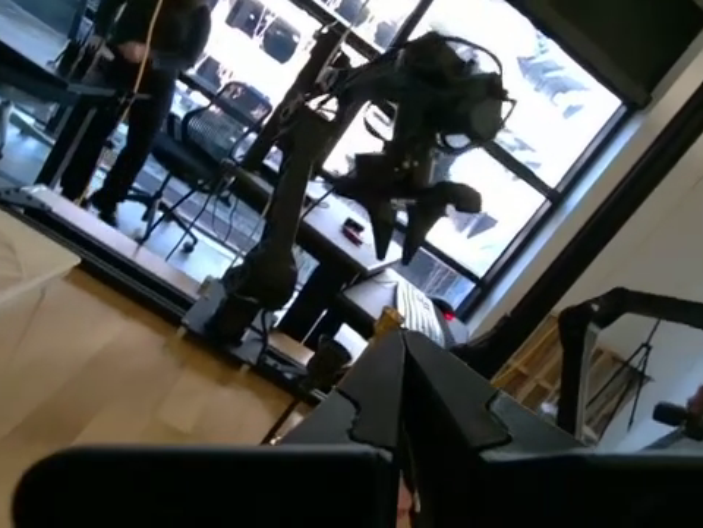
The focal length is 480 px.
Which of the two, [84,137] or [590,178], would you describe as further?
[590,178]

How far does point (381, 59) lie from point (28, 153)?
2.912 metres

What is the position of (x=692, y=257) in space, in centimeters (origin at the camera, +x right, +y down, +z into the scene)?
(234.5, -4.5, 321.7)

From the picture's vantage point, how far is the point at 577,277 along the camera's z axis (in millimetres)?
697

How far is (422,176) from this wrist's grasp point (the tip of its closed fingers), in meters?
0.466

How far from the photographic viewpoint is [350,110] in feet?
2.415

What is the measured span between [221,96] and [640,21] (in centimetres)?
284.9

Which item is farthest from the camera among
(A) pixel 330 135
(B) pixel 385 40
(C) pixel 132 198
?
(B) pixel 385 40

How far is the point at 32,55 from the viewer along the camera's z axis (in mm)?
1670

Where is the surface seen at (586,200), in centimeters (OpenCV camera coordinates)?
(166.1, -44.9, 332.5)

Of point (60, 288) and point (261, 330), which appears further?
point (261, 330)

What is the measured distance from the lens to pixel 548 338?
11.793ft

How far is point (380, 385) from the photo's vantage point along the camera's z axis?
0.076 metres

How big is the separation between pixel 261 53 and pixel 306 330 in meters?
2.723

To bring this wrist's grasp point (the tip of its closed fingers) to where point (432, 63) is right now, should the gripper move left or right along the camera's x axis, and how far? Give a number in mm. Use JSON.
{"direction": "right", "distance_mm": 84}

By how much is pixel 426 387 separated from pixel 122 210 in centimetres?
321.1

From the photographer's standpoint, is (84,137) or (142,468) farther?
(84,137)

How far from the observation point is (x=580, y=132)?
11.227 feet

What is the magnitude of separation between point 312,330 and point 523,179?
9.538ft

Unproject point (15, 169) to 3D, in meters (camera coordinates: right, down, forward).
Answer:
(-1.806, -0.507, 2.540)

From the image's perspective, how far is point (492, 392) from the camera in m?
0.073

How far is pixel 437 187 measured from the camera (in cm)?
53.6

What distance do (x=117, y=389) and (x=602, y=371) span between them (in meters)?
3.877

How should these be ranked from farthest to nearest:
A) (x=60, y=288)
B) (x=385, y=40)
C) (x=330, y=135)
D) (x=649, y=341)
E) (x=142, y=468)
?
(x=649, y=341), (x=385, y=40), (x=330, y=135), (x=60, y=288), (x=142, y=468)

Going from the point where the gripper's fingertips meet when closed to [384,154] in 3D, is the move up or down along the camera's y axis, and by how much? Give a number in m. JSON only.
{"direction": "up", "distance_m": 0.142}

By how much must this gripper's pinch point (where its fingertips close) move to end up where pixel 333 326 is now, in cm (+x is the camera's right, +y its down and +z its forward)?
(-5.5, 13.4, 106.2)

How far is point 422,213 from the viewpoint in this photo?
557 millimetres
